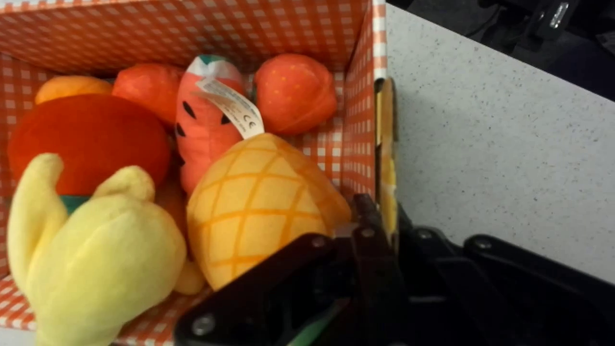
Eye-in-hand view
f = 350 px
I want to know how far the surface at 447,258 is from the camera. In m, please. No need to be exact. Roughly 0.11 meters.
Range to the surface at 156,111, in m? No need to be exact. Roughly 0.23 meters.
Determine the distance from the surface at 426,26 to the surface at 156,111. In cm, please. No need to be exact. Roughly 20 centimeters.
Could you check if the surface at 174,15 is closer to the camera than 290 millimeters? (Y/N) Y.
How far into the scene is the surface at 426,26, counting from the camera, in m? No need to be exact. Roughly 0.25 meters.
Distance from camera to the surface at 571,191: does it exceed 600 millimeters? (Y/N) N.
